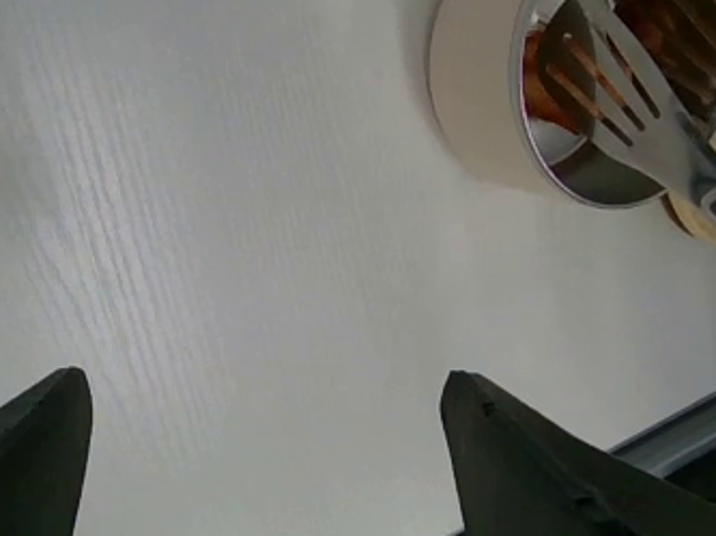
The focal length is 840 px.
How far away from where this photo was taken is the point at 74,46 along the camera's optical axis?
28.7 cm

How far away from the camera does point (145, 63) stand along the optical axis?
0.301m

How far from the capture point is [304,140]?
0.339 m

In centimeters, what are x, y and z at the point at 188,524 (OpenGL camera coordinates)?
(-7.3, -10.9, -35.1)

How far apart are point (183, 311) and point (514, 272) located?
0.166m

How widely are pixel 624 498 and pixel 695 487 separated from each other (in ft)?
1.507

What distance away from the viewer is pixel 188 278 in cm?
32.7

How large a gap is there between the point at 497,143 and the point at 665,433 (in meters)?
0.244

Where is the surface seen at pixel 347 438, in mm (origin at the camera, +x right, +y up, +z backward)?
(-5, -77, -382)

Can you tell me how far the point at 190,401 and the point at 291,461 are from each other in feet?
0.193

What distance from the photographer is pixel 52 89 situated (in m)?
0.286

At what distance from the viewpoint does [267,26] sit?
0.321 meters

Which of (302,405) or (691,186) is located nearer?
(691,186)

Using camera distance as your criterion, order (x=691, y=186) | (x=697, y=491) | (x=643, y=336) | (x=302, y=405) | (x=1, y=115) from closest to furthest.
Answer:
1. (x=1, y=115)
2. (x=691, y=186)
3. (x=302, y=405)
4. (x=643, y=336)
5. (x=697, y=491)

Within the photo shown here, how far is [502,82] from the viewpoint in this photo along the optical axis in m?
0.314

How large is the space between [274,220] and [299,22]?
0.257ft

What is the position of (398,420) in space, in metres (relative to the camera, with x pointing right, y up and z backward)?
(0.018, -0.071, -0.394)

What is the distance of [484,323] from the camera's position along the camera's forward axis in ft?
1.336

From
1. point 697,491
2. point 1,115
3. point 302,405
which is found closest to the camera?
point 1,115

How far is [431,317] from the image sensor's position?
391mm

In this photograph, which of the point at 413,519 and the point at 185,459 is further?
the point at 413,519

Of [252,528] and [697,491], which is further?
[697,491]

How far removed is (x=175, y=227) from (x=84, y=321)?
5.0cm
